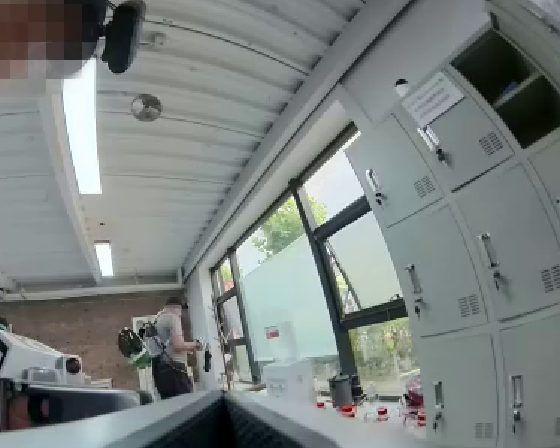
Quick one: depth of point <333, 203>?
Approximately 2.37 meters.

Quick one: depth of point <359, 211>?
Approximately 2.06 meters.

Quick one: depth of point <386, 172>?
Approximately 1.08 meters.

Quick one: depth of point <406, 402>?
Approximately 1.21 meters.

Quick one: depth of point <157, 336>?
Approximately 2.45 meters.

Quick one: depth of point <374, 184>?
Approximately 1.12 meters.

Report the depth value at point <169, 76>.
Approximately 1.90 meters.

